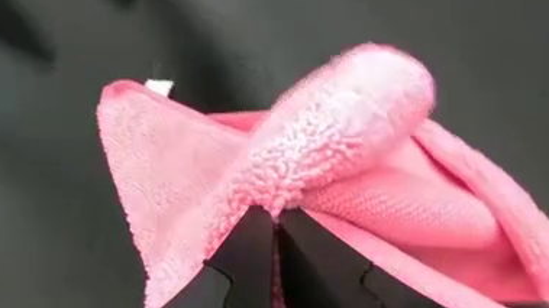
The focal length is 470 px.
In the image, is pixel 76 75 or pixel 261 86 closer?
pixel 261 86

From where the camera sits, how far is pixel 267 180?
0.100 meters

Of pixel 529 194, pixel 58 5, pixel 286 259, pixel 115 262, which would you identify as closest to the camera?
pixel 286 259

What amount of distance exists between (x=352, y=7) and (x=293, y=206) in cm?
20.5

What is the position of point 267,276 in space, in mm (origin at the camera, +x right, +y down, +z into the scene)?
(-1, 18, 70)

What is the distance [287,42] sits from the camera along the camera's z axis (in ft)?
0.908

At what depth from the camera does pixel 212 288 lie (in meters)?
0.066

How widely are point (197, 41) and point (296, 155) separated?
21.4cm

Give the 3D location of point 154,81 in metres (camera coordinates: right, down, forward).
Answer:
(-0.077, -0.046, 0.291)

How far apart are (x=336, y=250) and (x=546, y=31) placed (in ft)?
0.694

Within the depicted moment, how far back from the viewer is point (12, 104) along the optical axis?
1.049 feet

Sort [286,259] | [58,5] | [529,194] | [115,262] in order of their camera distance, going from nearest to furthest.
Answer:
[286,259]
[529,194]
[115,262]
[58,5]

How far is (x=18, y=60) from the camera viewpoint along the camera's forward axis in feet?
1.116

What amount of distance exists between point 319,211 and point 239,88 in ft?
0.574

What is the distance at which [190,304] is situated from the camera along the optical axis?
0.200ft

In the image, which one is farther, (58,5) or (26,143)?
(58,5)

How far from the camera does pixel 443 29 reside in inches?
9.96

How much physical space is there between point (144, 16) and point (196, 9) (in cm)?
4.1

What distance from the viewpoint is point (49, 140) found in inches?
11.57

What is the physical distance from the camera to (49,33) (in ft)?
1.124

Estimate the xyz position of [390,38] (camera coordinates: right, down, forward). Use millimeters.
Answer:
(61, -63, 259)

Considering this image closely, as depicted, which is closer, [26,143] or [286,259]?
[286,259]

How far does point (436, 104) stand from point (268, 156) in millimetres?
157
